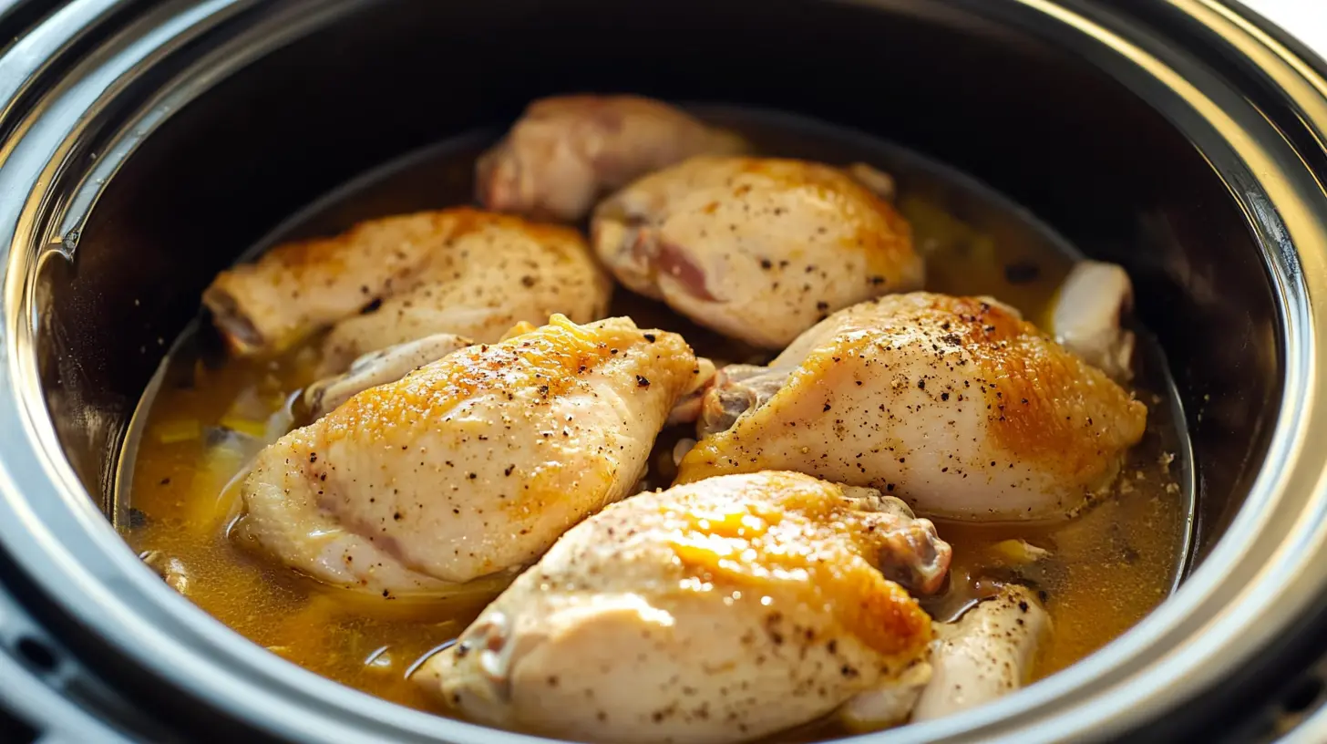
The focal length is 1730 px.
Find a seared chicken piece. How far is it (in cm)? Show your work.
Location: (470, 456)
Edges: (259, 543), (693, 368)
Span in the image = sqrt((693 - 259)^2 + (543 - 368)^2) = 468 px
Physical span: about 11.0 cm
Distance from the camera = focal length * physical span / span in the image = 1730 * 11.0 / 468 = 40.7 cm
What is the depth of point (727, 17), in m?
0.514
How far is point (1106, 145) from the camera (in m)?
0.480
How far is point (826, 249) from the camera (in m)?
0.470
